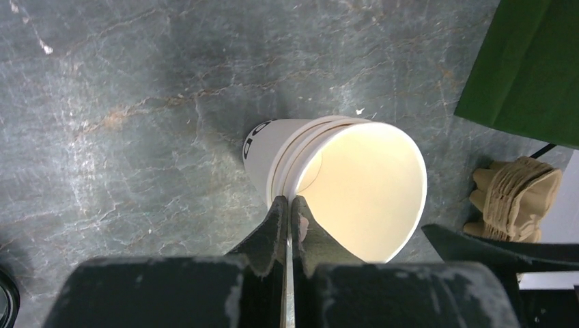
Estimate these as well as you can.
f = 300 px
Question: If I'm looking through this camera, how far away is the green box located at (533,61) (cm)? Use a full sentence.
Answer: Judging by eye, the green box located at (533,61) is 32.3cm from the camera.

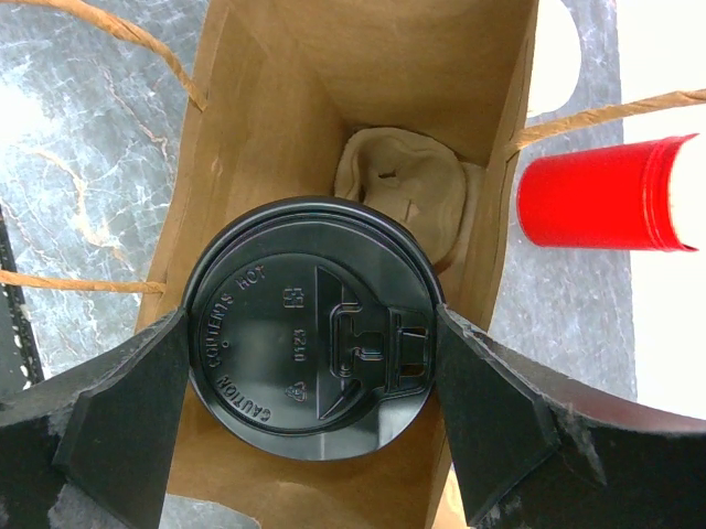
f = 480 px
Question: If I'm looking through this camera, how far away is the spot at (212,111) (cm)? Use a full sentence.
Answer: Judging by eye, the spot at (212,111) is 19.4cm from the camera.

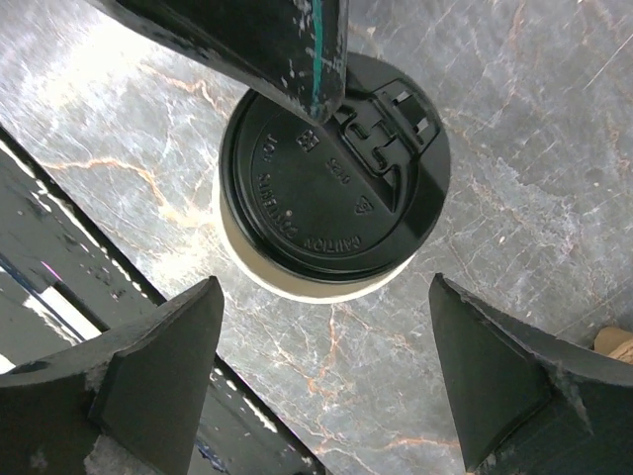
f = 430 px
Question: If I'm looking through this camera, how far away is the black lid located at (334,182) (cm)? Use a full sentence.
Answer: Judging by eye, the black lid located at (334,182) is 15.4cm from the camera.

